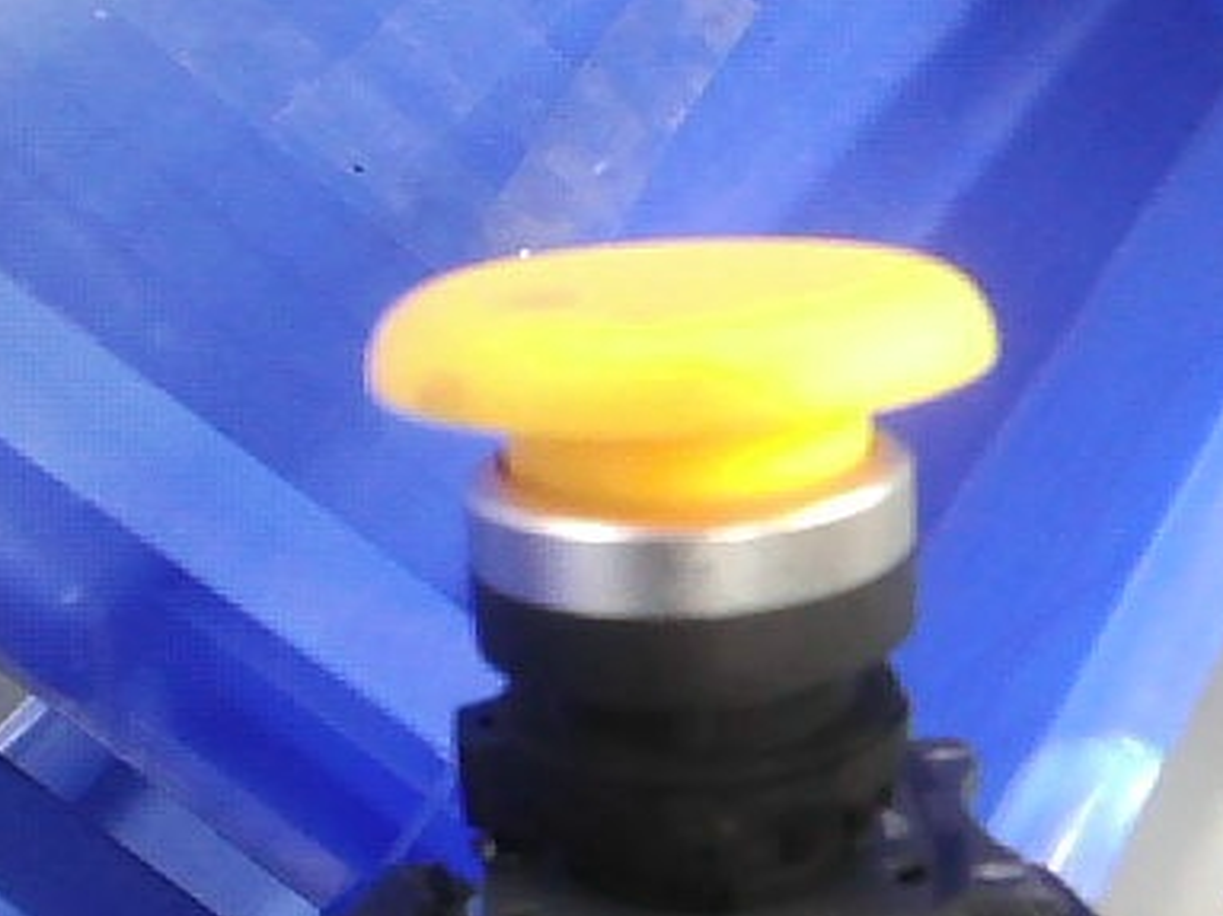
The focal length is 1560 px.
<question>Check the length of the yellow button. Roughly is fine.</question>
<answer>approx. 4 cm</answer>
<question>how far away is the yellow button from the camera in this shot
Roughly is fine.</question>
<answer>approx. 9 cm</answer>
